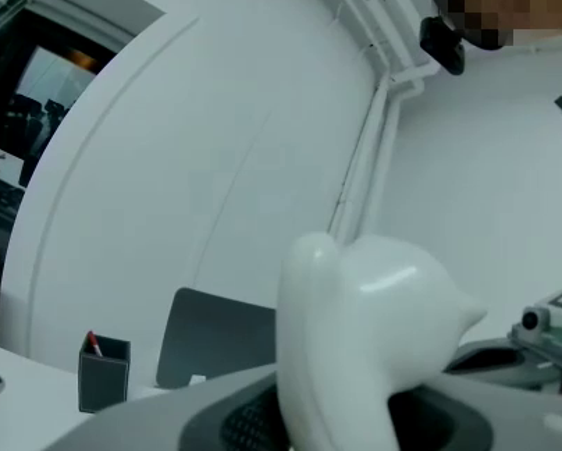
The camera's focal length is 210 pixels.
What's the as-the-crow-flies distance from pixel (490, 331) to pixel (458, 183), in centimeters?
76.0 centimeters
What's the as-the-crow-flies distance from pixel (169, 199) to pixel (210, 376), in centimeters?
48.6 centimeters
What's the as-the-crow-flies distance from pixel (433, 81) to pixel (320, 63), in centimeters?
111.5 centimeters
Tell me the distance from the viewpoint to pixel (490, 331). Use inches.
19.5 inches
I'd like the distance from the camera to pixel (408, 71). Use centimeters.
107.2 centimeters
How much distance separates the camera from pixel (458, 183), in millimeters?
860 millimeters
